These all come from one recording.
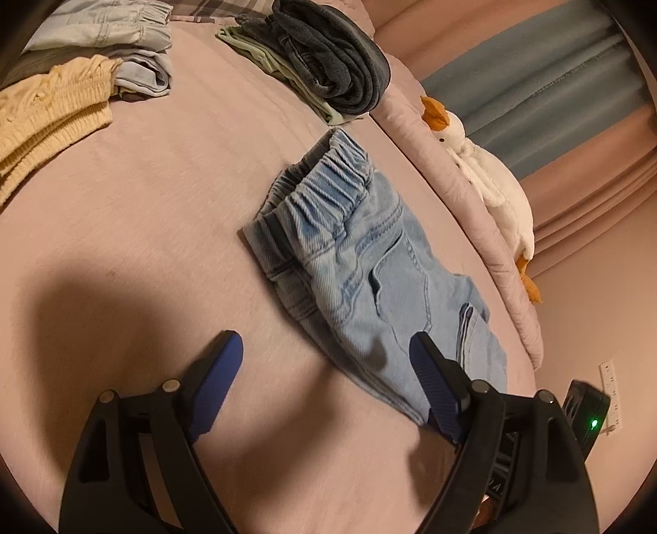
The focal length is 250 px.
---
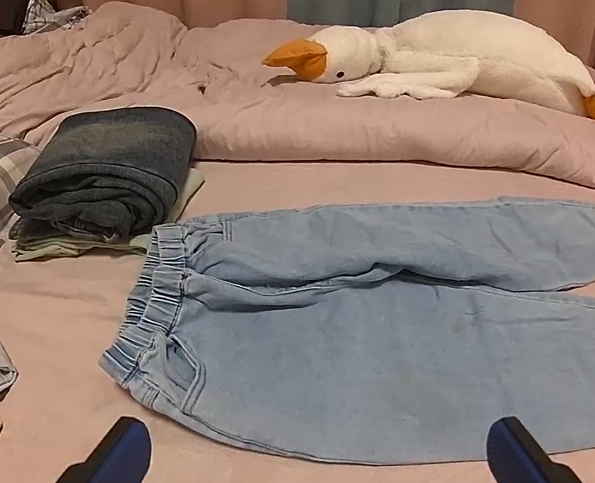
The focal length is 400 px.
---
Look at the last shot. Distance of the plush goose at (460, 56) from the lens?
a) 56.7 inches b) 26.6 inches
b
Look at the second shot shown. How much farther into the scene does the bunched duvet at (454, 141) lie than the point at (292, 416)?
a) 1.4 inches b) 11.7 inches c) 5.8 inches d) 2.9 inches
b
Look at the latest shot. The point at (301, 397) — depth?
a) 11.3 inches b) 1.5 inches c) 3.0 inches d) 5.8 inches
a
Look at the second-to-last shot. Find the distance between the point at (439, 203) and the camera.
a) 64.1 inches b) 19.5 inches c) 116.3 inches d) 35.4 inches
b
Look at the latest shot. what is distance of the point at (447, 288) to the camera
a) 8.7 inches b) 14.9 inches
b
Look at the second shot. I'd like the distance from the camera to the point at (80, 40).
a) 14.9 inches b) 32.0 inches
b
